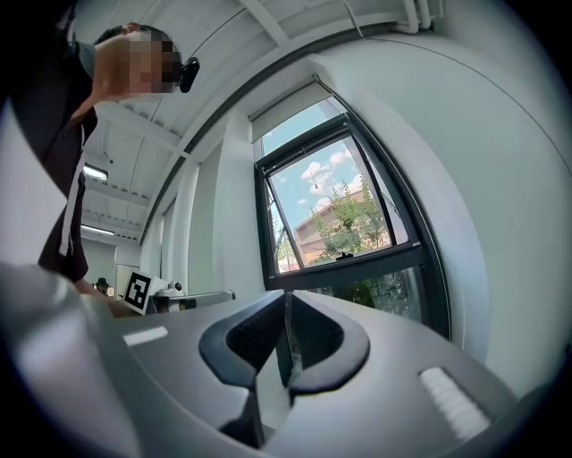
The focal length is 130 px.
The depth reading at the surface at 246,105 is 0.99 meters.
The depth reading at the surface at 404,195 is 0.43 meters.
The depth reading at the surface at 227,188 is 0.67 meters.
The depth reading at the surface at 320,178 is 0.85 meters.
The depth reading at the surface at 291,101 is 0.88 meters.
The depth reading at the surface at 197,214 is 1.16 meters.
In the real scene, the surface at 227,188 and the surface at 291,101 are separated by 0.93 meters, point to point.
